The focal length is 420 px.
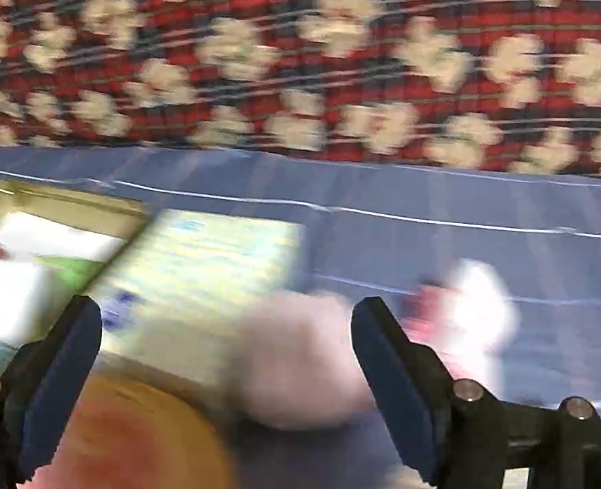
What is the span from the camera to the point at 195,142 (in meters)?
0.48

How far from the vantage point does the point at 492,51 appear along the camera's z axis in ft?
1.20

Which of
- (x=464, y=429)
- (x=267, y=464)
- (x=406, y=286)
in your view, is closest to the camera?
(x=464, y=429)

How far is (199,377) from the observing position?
0.18 m

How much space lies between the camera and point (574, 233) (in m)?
0.34

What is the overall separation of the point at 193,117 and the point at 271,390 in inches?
14.17

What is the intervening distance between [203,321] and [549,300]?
0.808 ft

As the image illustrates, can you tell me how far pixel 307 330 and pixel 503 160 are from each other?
0.35m

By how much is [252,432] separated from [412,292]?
149 millimetres

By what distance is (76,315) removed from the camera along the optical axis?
9.6cm

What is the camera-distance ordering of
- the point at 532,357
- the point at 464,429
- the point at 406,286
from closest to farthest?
the point at 464,429 < the point at 532,357 < the point at 406,286

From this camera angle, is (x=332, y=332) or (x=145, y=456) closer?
(x=145, y=456)

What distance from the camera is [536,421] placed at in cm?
7.6

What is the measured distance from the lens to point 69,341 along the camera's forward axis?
8.8cm

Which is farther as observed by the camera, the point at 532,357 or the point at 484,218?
the point at 484,218

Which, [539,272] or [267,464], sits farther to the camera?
[539,272]

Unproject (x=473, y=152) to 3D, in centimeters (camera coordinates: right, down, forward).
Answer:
(19.5, -9.5, 43.6)

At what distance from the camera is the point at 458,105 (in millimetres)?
407

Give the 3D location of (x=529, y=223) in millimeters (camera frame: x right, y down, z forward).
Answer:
(215, -13, 354)

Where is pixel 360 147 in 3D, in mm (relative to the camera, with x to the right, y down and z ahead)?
(68, -106, 458)

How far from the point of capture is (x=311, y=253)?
0.33m

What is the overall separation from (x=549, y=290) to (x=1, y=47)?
663 mm

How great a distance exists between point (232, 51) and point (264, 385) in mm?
339
